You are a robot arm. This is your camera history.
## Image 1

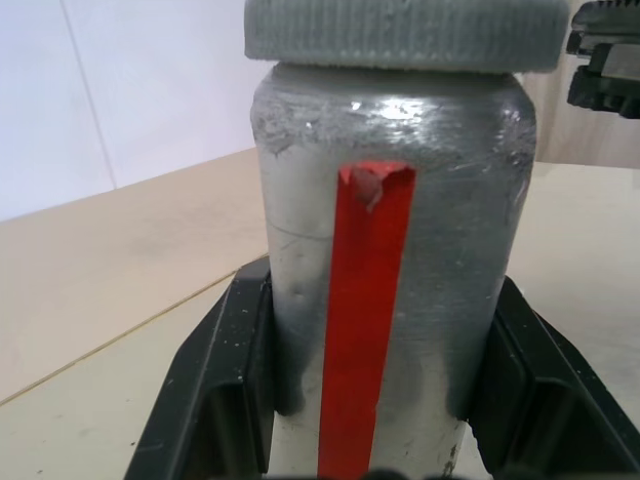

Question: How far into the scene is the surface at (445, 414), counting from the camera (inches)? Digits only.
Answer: 2.9

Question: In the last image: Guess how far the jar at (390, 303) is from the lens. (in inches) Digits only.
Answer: 2.3

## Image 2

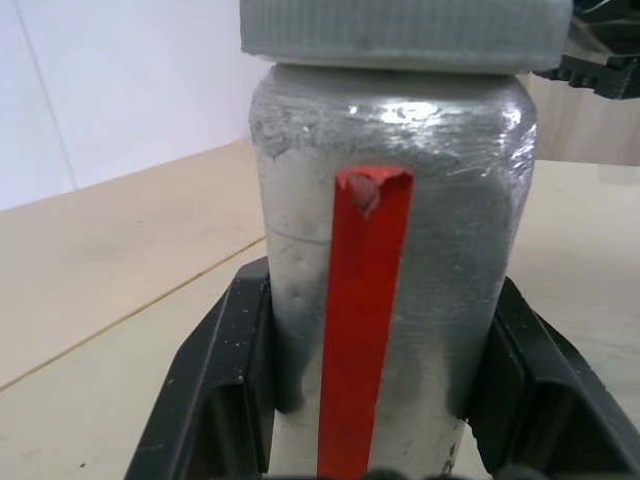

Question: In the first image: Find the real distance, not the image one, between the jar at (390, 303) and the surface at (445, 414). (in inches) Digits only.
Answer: 1.1

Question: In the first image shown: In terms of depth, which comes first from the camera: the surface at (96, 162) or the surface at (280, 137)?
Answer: surface at (280, 137)

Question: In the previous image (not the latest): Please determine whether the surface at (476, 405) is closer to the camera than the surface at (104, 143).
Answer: Yes

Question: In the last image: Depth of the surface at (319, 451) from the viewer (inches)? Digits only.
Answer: 2.8

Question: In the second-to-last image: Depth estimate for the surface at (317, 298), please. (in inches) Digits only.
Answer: 2.5

